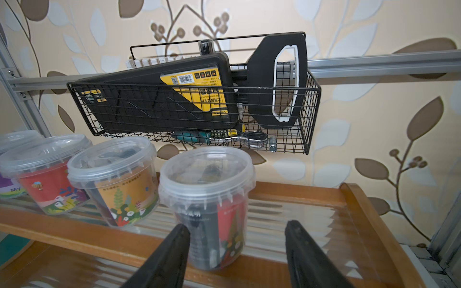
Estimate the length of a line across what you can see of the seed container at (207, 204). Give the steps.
Actual size ≈ 5.8 cm
Edge pixels: (161, 202), (246, 212)
Apparent size = √((246 - 161)² + (212 - 202)²) = 86 px
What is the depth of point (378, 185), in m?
0.384
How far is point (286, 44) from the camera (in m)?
0.213
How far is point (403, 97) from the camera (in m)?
0.306
